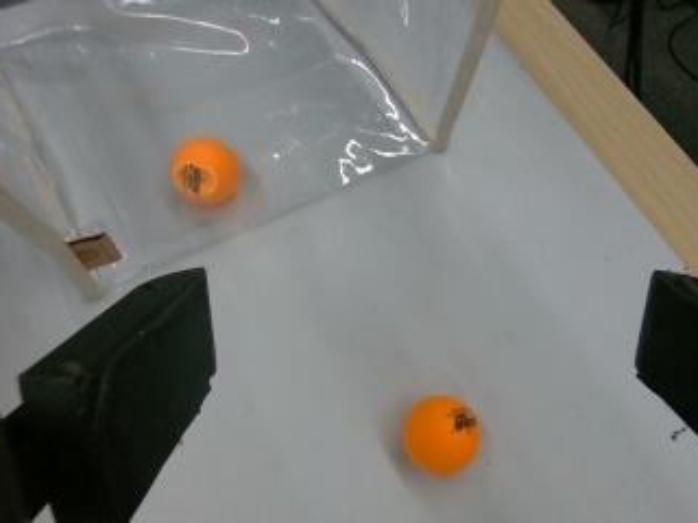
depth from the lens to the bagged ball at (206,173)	11.1 in.
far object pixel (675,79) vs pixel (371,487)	Pixel (675,79).
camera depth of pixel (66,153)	12.5 in.
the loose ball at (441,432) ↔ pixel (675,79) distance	57.6 in.
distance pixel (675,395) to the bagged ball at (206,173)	10.2 in.
